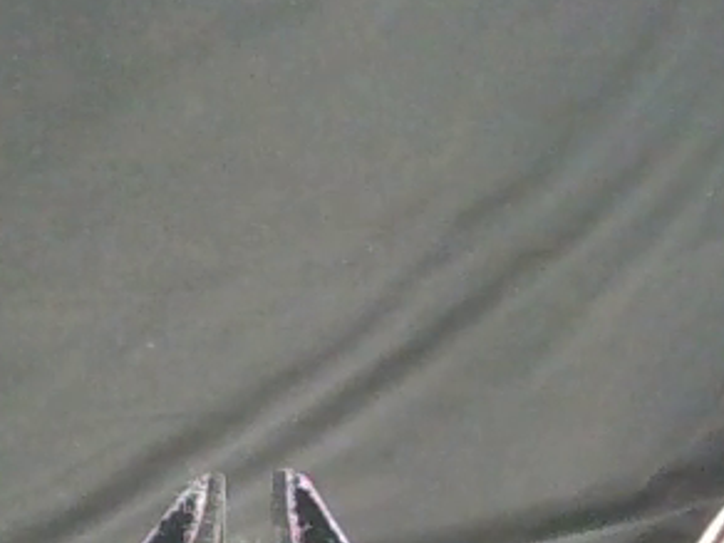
distance camera pixel <53, 452>
Use a full sentence.
The camera's distance to pixel <53, 452> comes out to 264 mm.

pixel <73, 474> or pixel <712, 26> nearer to camera
Use a full sentence.
Comparing pixel <73, 474> with pixel <712, 26>, the nearer to the camera is pixel <73, 474>.

In this image, which is closer: pixel <95, 293> or pixel <697, 293>? Use a full sentence.
From the camera's viewpoint, the closer of pixel <95, 293> and pixel <697, 293> is pixel <95, 293>.

Say whether pixel <343, 256> is located less than 700 mm from the camera that shot this.
Yes

